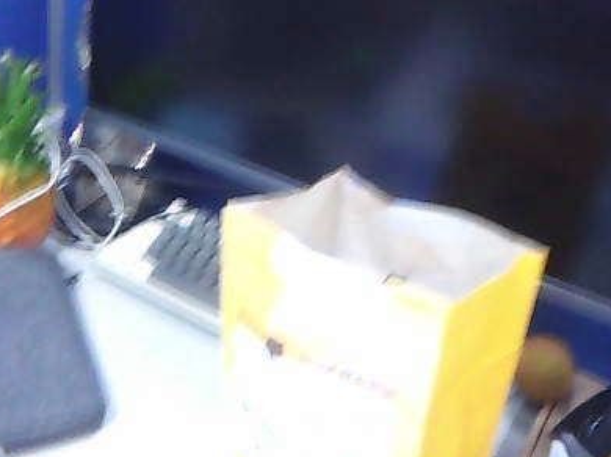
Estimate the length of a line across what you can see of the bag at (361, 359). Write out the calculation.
True size ≈ 18.1 cm
Endpoints: (224, 359), (517, 359)
Apparent size = 517 − 224 = 293 px
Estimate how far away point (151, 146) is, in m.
0.841
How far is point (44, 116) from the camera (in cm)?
76.9
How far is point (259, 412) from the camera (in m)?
0.436
